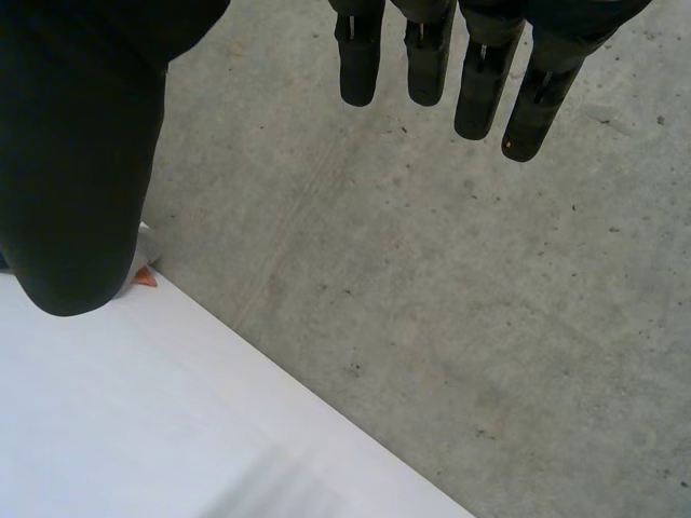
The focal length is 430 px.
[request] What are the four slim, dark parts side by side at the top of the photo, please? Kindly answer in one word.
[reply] Fingers
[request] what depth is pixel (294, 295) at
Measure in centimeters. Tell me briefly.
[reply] The camera is separated from pixel (294, 295) by 69.9 cm.
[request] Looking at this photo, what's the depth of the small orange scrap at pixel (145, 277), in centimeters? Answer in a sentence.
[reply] From where the picture was taken, the small orange scrap at pixel (145, 277) is about 71.1 cm away.
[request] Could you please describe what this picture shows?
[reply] Black robotic fingers reach in from the top of the view, above a speckled grey surface and a plain white surface with a small orange object partly hidden near its edge.
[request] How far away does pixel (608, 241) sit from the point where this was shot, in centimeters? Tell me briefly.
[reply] Measured from the camera, pixel (608, 241) is 57.0 cm away.
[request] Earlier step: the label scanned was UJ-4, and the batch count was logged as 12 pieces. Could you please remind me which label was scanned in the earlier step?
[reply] The label was UJ-4.
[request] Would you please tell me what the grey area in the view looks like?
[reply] It looks like a bare, speckled concrete surface.
